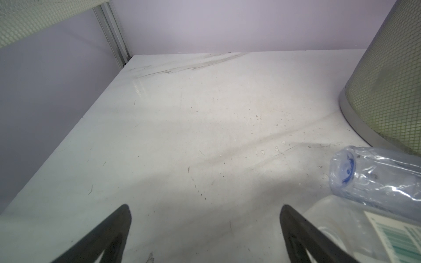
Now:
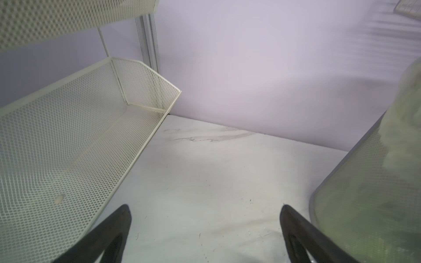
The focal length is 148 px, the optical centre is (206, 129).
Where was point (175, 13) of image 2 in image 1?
out of view
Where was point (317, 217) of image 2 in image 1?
[359, 110]
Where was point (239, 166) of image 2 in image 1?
[235, 86]
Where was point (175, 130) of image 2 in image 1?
[144, 68]
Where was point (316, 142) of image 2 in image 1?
[328, 49]
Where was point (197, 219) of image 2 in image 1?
[182, 151]
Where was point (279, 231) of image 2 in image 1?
[306, 142]
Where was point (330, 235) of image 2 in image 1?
[389, 119]
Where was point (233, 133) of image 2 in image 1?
[221, 57]
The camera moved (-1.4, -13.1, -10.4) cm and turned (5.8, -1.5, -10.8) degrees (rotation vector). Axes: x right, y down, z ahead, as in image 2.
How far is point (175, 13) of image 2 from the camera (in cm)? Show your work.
Match in image 1: out of view, so can't triangulate
Depth ≈ 36.3 cm
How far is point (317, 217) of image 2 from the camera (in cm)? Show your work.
Match in image 1: (359, 110)
Lens distortion: small, but non-square pixels can throw off triangulation
Depth ≈ 29.1 cm
